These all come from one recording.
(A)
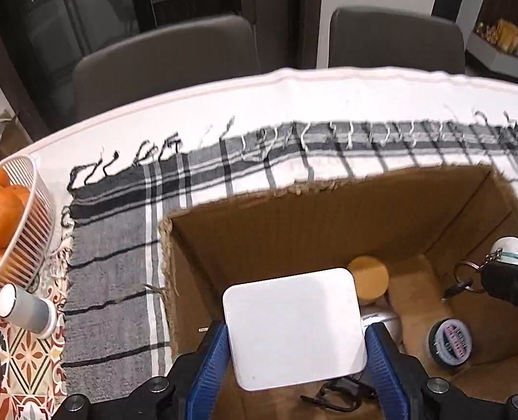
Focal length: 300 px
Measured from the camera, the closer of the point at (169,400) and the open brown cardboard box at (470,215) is the point at (169,400).
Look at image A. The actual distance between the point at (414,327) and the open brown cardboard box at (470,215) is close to 11.9 centimeters.
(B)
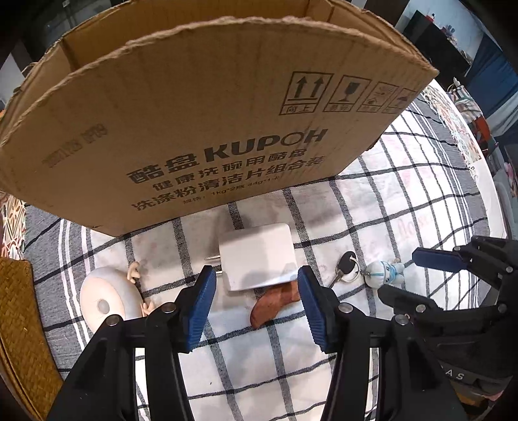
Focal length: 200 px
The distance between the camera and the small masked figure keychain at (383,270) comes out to 14.9 centimeters.
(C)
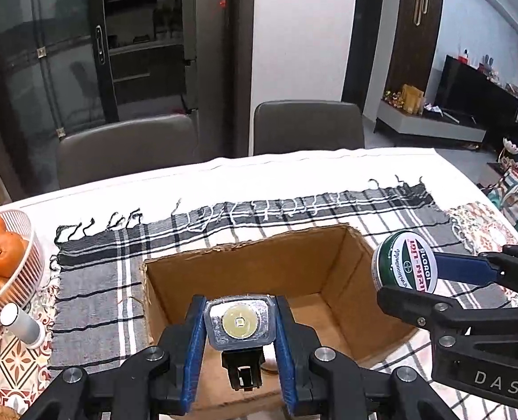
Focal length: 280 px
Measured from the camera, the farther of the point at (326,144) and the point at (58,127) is the point at (58,127).
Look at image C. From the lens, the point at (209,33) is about 130.4 centimeters away.
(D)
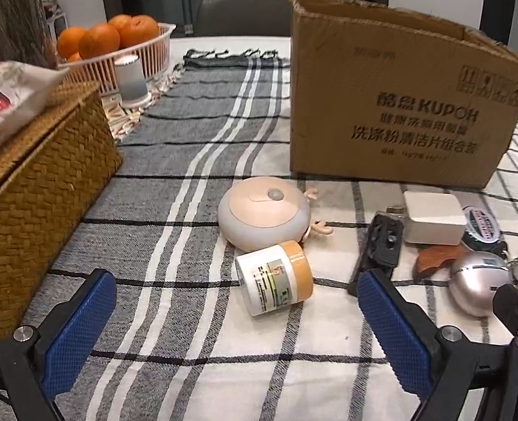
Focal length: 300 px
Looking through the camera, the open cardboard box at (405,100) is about 20.8 centimeters away.
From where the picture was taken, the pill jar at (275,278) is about 16.9 centimeters away.
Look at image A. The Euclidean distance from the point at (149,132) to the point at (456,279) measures 46.5 centimeters.
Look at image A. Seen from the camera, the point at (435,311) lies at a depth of 24.6 centimeters.
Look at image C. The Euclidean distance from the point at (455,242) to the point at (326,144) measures 45.8 centimeters.
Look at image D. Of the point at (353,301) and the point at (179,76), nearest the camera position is the point at (353,301).
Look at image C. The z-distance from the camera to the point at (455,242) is 51.0 centimeters.
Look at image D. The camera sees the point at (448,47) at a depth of 16.7 centimeters.
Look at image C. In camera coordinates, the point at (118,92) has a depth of 276.7 centimeters.
